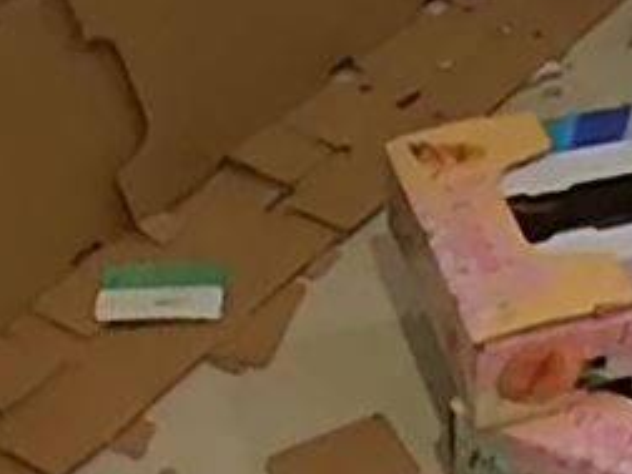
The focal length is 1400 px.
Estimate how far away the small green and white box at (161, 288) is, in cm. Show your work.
Opposite edges: (97, 293), (226, 290)
True size: about 12.2 cm
Apparent size = sqrt((226 - 97)^2 + (293 - 290)^2) = 129 px
Depth = focal length * true size / apparent size = 1400 * 12.2 / 129 = 132.4 cm
